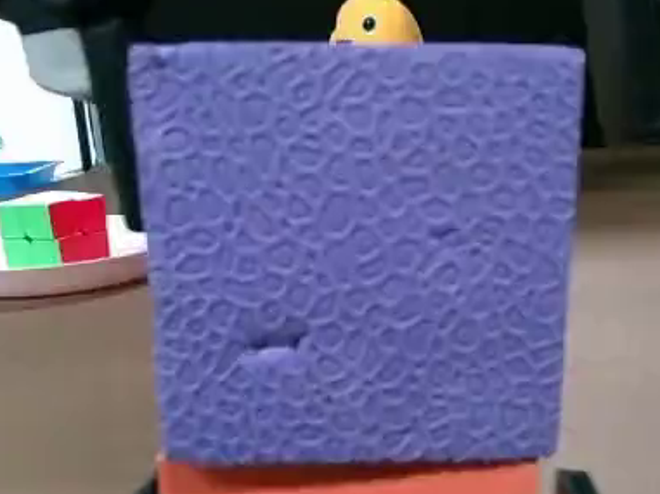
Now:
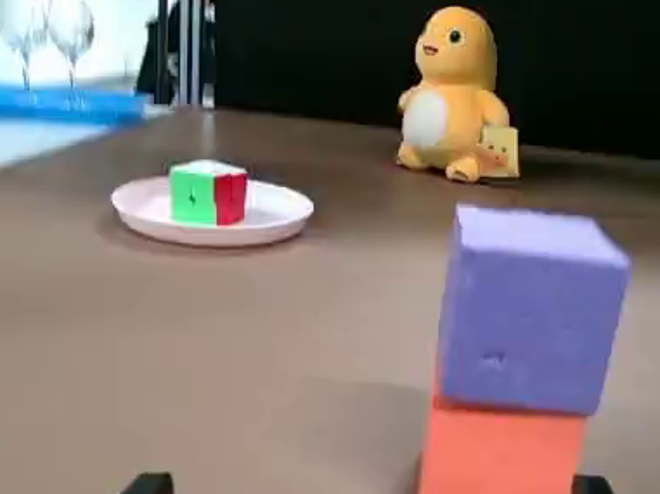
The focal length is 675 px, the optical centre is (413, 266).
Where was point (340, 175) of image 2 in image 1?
hidden
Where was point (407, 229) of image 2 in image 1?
hidden
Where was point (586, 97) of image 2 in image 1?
hidden
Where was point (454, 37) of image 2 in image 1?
[368, 24]
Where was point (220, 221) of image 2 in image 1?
[67, 259]
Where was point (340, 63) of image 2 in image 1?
hidden
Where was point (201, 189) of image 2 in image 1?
[37, 224]
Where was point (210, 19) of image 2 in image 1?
hidden
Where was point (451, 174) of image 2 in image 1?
hidden
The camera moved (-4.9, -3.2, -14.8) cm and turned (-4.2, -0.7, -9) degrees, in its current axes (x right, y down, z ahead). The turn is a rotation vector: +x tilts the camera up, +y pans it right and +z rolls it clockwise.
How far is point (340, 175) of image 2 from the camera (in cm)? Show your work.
Same point in image 1: hidden, so can't triangulate
Depth by eye: about 91.0 cm
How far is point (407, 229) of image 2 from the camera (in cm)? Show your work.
Same point in image 1: hidden, so can't triangulate
Depth by eye: about 70.2 cm
